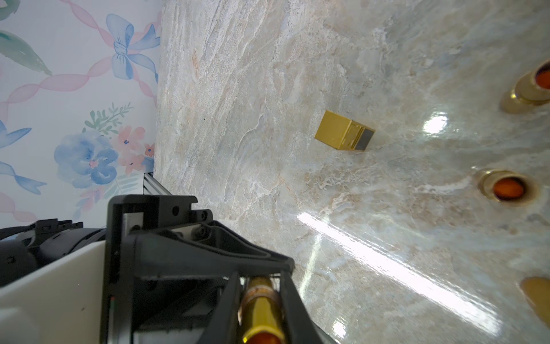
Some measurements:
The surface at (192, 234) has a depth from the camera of 12.9 cm.
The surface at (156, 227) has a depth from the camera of 12.8 cm.
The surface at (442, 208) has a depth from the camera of 16.4 cm.
